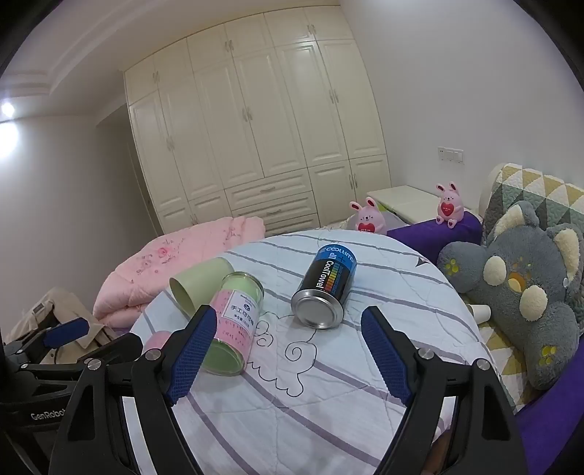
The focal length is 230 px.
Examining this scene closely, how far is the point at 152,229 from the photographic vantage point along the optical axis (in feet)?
10.72

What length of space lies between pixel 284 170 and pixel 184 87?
4.315ft

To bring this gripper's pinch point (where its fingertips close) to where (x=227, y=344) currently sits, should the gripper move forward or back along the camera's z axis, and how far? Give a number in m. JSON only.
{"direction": "forward", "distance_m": 0.074}

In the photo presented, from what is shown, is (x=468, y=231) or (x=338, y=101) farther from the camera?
(x=338, y=101)

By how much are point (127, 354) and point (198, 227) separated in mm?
1605

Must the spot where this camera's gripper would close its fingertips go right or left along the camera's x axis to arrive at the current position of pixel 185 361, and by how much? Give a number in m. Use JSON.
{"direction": "left", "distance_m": 0.041}

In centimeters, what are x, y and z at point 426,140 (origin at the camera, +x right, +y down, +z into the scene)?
(94.2, -75.2, 118.0)

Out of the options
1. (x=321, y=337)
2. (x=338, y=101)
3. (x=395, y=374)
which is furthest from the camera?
(x=338, y=101)

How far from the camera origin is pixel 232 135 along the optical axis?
1.79m

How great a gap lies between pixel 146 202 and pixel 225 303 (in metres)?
3.78

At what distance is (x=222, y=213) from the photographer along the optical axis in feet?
6.81

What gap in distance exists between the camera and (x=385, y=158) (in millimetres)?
1897

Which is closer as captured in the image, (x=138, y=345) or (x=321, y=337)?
(x=138, y=345)

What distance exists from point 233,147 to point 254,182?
38.8 cm

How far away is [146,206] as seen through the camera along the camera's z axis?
317.2 centimetres

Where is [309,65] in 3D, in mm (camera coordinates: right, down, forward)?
(203, -1684, 1532)

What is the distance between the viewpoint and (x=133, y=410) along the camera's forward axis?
0.17 meters

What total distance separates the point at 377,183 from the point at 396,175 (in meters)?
0.23

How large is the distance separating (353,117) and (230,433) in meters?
2.21

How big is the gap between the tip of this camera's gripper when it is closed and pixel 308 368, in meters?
0.12

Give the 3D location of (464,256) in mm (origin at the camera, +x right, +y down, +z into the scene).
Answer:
(579, 17, 568)

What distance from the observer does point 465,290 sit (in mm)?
566

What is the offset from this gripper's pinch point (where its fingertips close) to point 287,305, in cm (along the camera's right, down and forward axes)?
(-0.2, 4.2, 19.3)

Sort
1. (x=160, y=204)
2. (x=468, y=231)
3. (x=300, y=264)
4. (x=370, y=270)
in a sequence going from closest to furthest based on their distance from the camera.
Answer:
(x=370, y=270)
(x=300, y=264)
(x=468, y=231)
(x=160, y=204)

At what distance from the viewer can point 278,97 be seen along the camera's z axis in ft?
5.46

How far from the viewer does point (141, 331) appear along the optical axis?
326mm

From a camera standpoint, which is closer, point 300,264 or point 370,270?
point 370,270
